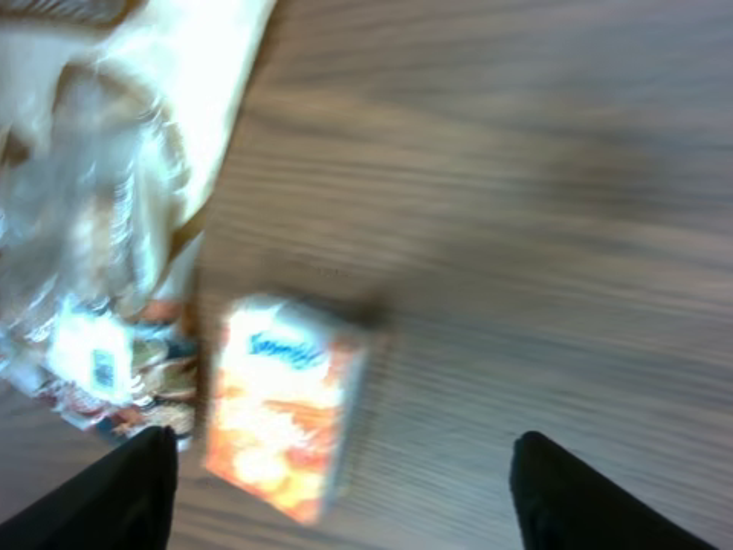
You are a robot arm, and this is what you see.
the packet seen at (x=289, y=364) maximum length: 0.077 m
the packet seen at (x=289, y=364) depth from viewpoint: 0.170 m
